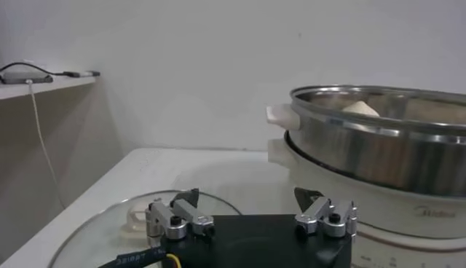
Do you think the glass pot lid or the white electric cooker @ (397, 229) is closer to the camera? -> the white electric cooker
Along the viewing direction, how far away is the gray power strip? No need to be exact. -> 48cm
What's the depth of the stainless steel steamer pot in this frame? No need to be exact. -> 23cm
